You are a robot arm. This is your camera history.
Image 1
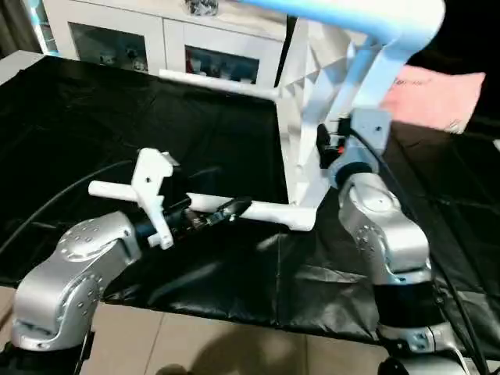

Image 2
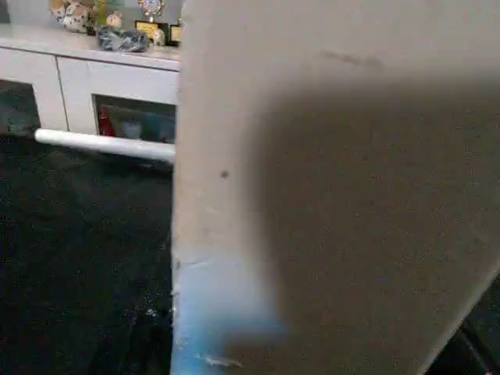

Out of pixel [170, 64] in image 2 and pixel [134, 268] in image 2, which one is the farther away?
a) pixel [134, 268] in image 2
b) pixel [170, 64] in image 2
b) pixel [170, 64] in image 2
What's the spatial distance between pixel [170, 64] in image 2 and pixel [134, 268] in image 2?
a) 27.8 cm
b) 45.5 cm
b) 45.5 cm
